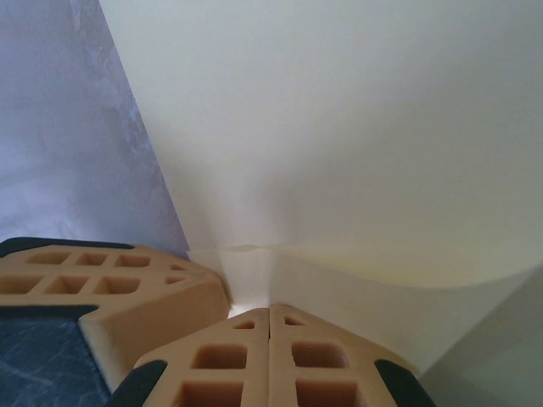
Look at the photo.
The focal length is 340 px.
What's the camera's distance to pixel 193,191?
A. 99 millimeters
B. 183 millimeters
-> A.
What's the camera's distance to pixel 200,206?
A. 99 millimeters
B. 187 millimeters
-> A.
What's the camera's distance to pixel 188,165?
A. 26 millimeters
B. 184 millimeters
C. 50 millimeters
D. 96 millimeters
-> D.
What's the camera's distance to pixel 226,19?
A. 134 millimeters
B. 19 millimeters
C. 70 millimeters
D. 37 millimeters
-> C.
